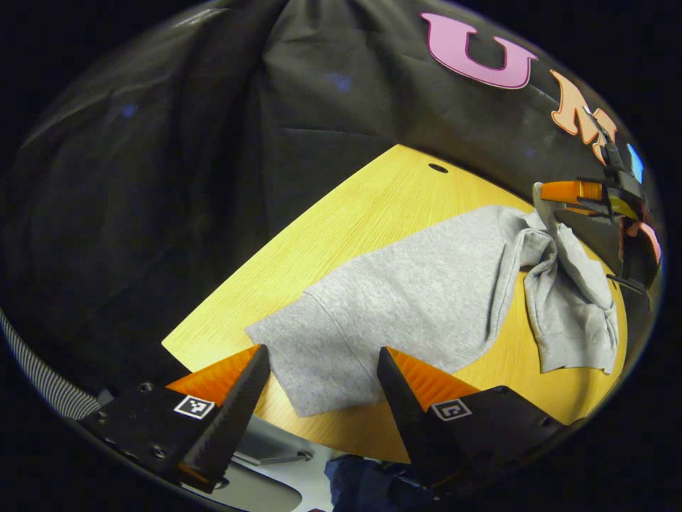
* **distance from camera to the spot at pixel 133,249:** 11.6 in
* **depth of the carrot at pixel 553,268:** not found
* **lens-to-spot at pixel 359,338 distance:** 6.2 in
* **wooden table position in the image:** 359,213
